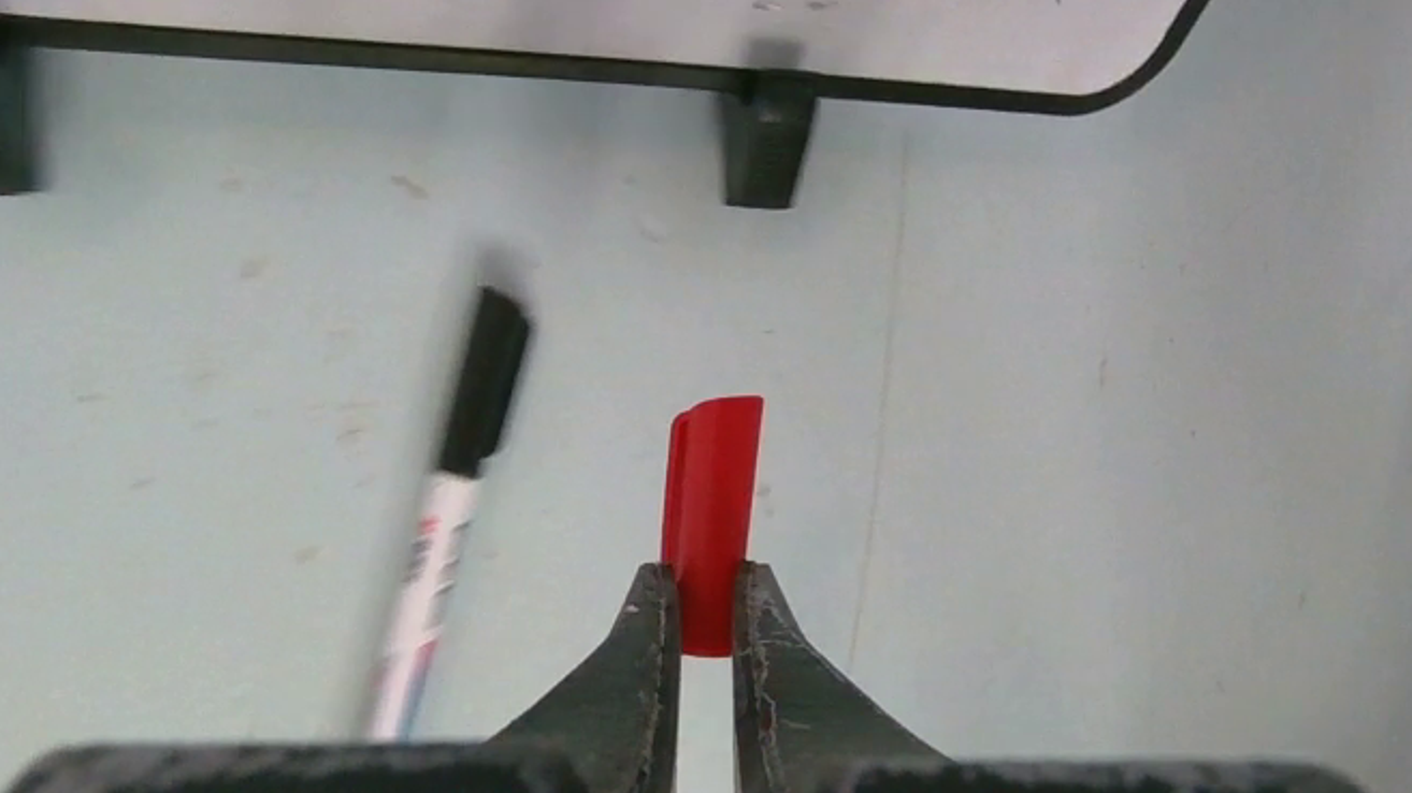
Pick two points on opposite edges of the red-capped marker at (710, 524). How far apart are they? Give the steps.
Actual size ≈ 1.3 cm
Edges: (663, 519), (748, 528)
Size in the image = sqrt((748 - 663)^2 + (528 - 519)^2) = 85 px
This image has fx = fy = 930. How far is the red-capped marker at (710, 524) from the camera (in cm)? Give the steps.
Depth = focal length * actual size / size in the image = 930 * 1.3 / 85 = 14.2 cm
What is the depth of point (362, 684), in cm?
21.0
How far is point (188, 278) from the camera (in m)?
0.193
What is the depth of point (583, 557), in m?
0.222
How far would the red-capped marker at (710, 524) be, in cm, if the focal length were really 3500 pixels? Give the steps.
Depth = focal length * actual size / size in the image = 3500 * 1.3 / 85 = 53.5 cm
